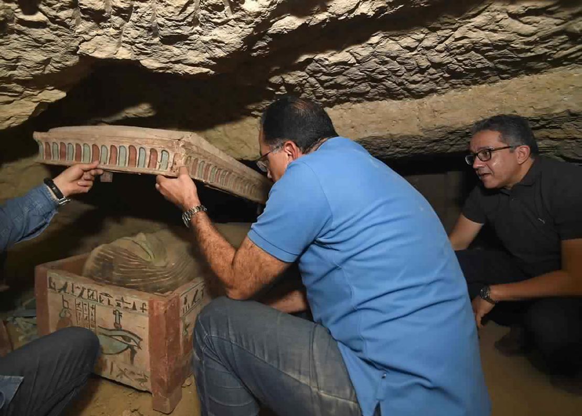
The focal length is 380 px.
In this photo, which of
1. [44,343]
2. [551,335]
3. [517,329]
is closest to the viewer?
[44,343]

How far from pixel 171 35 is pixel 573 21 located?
1530 mm

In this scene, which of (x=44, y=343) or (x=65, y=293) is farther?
(x=65, y=293)

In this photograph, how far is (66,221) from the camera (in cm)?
261

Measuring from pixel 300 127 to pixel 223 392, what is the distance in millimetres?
947

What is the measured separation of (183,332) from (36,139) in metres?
1.17

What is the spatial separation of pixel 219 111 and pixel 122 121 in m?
0.61

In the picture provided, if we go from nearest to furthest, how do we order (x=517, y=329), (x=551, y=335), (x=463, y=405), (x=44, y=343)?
(x=463, y=405)
(x=44, y=343)
(x=551, y=335)
(x=517, y=329)

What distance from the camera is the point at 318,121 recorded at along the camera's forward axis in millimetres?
1351

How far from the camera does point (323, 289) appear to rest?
1172mm

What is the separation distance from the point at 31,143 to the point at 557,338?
9.91 feet

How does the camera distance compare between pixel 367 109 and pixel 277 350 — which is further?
pixel 367 109

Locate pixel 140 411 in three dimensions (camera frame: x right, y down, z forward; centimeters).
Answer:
(-69, 93, 173)

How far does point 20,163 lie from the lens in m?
2.32

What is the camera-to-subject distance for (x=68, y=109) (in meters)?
2.23

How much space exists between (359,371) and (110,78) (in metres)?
1.92

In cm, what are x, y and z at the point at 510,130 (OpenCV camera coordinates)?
(109, -38, 187)

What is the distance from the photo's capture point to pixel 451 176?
3.35m

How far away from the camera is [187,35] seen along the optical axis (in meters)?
1.39

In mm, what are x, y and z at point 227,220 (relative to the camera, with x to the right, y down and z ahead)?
(-655, 129, 3883)

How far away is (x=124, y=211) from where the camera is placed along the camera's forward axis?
2971 millimetres

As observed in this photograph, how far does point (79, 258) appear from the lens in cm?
205

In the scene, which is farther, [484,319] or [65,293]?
[484,319]
